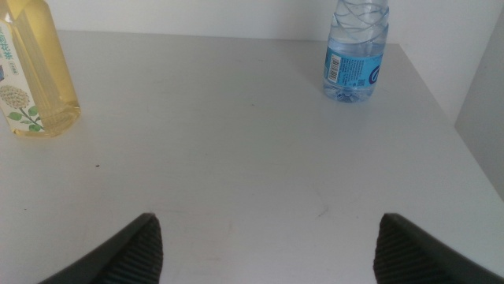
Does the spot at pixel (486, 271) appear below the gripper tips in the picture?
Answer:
Yes.
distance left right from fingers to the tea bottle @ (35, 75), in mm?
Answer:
Estimate: 215 millimetres left.
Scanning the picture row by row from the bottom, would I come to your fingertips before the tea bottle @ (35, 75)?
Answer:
Yes.
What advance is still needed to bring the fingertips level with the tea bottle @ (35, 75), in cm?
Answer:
Close to 24.4 centimetres.
